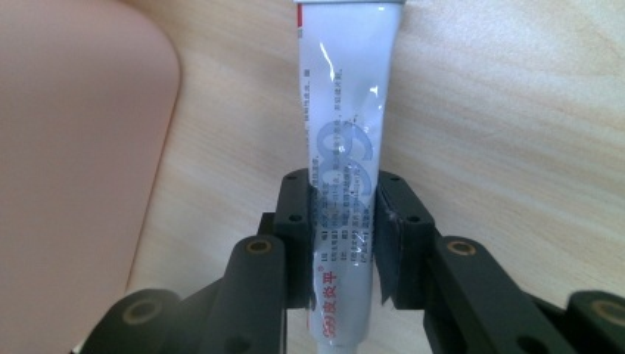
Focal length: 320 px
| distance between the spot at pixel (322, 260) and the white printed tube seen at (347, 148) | 32 millimeters. |
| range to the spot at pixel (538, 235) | 115 millimeters. |
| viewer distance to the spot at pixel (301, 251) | 75 millimeters. |
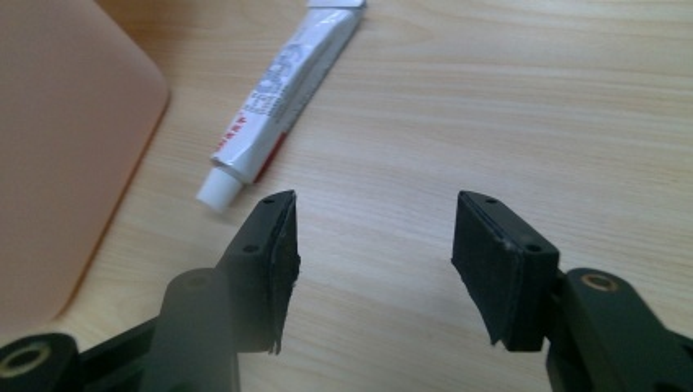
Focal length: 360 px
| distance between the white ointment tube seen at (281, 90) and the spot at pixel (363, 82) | 41 millimeters. |
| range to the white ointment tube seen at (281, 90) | 169 millimeters. |
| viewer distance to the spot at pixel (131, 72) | 176 millimeters. |
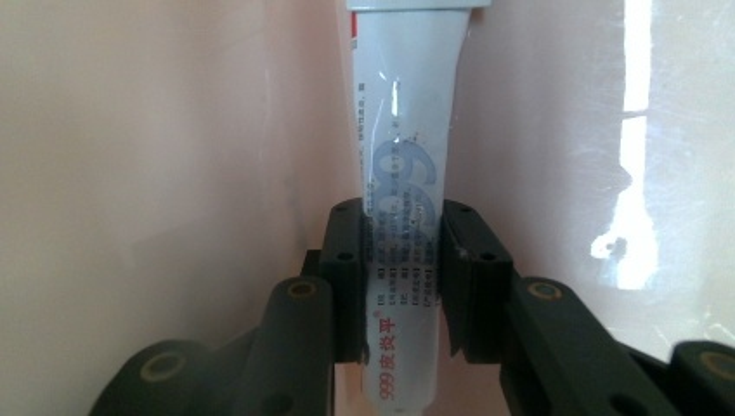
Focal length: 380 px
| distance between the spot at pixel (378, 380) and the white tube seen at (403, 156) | 59 millimeters. |
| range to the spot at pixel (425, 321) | 93 millimeters. |
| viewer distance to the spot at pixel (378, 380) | 99 millimeters. |
